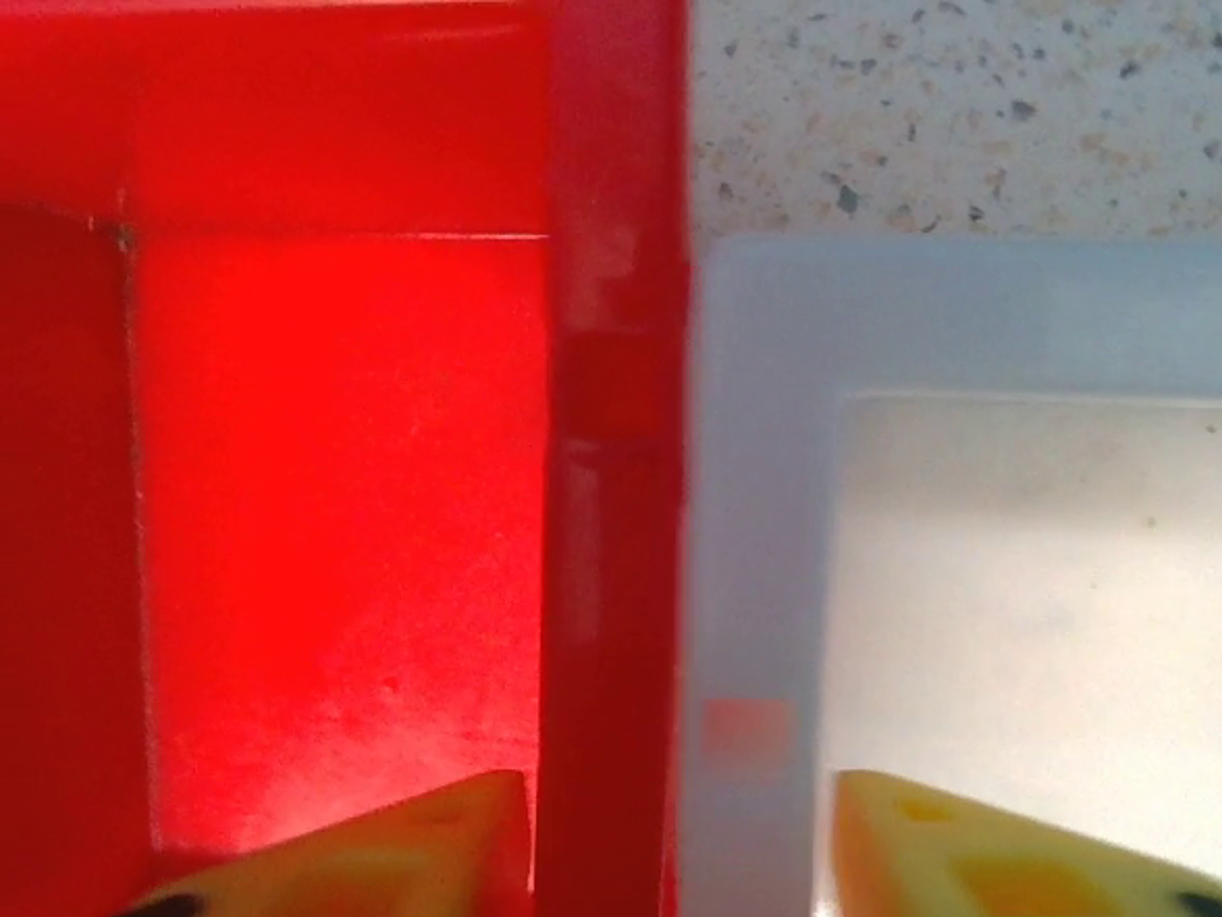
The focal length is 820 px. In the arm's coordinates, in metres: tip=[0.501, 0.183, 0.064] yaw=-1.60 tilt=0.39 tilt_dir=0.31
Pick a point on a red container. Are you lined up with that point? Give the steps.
Red container: at (343, 271)
Spot straight below the gripper: (715, 685)
Error right in the picture ≈ -0.063 m
Error up in the picture ≈ 0.071 m
Picture right, in the arm's axes = (cos(yaw), sin(yaw)) = (cos(-1.60), sin(-1.60)) = (-0.029, -1.000)
Picture up, in the arm's axes = (-sin(yaw), cos(yaw)) = (1.000, -0.029)
Move = error right · picture right + error up · picture up = -0.063 · (-0.029, -1.000) + 0.071 · (1.000, -0.029) = (0.073, 0.061) m
Target = tip + move = (0.501, 0.183) + (0.073, 0.061) = (0.574, 0.244) m
Length of the move = √(0.073² + 0.061²) = 0.095 m
Lined up (within 0.02 m)? 0.095 ≥ 0.02, so no
